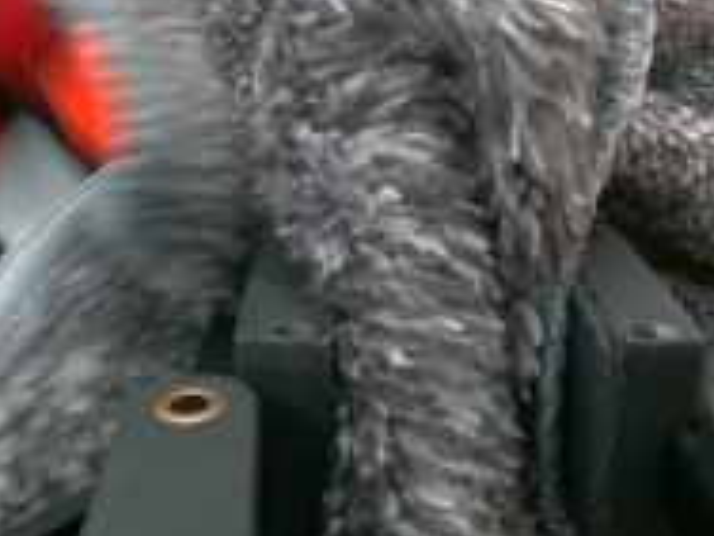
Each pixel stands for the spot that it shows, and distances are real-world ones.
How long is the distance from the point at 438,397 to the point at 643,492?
0.02 metres

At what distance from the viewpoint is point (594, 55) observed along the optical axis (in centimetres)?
8.4

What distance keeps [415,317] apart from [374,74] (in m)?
0.03

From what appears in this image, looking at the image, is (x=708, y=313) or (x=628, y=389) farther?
(x=708, y=313)

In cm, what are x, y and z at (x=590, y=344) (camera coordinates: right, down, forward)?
(2.2, 0.7, 7.8)

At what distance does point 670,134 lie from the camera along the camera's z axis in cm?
9.6

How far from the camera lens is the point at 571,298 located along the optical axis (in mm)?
83

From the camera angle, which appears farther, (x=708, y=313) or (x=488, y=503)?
(x=708, y=313)

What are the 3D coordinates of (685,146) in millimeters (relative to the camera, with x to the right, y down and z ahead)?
(39, -14, 96)

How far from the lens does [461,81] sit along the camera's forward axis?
83 mm

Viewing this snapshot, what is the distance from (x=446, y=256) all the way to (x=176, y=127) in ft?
0.14

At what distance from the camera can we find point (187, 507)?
0.06m

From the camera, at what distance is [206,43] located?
10.7cm

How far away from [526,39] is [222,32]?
45 millimetres

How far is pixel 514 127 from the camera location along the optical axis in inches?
3.19

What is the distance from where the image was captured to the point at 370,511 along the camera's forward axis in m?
0.08

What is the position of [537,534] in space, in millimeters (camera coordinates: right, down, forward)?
(18, 27, 84)

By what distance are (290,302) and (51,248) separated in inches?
1.51

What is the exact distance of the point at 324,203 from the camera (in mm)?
85

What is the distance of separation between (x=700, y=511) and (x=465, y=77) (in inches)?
1.78
